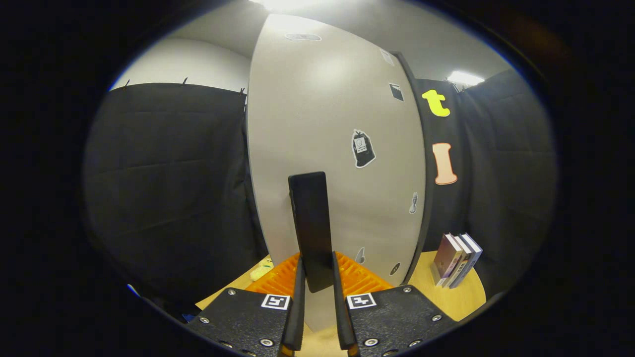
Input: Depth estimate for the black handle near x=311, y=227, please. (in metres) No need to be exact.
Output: That's 0.14 metres.
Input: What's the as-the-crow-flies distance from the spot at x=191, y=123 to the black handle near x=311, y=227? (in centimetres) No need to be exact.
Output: I'd say 119 centimetres.
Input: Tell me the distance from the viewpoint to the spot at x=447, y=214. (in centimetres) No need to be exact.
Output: The camera is 82 centimetres from the spot at x=447, y=214.
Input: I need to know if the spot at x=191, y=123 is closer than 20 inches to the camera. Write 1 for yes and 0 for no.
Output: 0
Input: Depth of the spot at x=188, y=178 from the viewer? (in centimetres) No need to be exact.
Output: 78 centimetres.
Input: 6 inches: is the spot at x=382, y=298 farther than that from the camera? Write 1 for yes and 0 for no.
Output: 0
